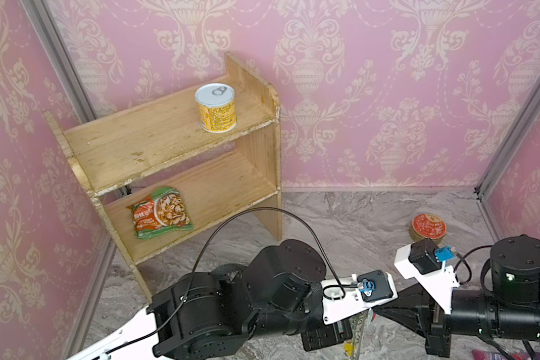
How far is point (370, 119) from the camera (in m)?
1.068
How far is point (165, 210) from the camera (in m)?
0.874
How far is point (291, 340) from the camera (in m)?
0.910
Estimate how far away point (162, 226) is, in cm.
85.8
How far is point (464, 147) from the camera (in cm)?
114.8
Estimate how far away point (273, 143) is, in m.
0.837
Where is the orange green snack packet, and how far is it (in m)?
(164, 210), 0.872 m
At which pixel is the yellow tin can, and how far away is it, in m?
(216, 101), 0.707 m
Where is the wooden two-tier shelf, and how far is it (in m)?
(121, 158), 0.693 m
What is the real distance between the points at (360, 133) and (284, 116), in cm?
23.0
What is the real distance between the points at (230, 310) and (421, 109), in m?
0.885
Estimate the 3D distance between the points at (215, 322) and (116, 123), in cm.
57.2
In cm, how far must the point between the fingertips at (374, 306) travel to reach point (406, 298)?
5.7
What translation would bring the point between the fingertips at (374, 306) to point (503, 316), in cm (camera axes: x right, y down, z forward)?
12.4, -1.2, -10.5
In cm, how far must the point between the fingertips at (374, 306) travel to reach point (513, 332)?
17.2
